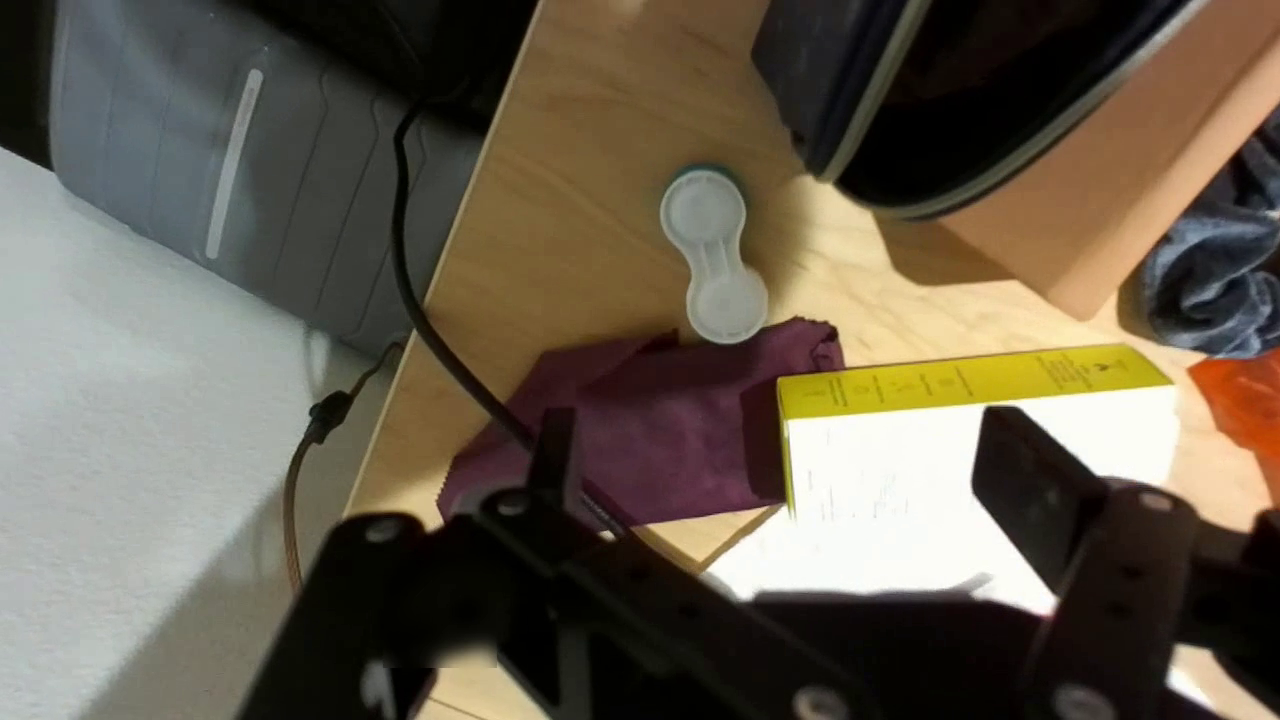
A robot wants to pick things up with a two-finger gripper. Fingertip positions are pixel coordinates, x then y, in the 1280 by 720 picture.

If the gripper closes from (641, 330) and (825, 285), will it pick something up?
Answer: Yes

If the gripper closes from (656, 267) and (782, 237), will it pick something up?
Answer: Yes

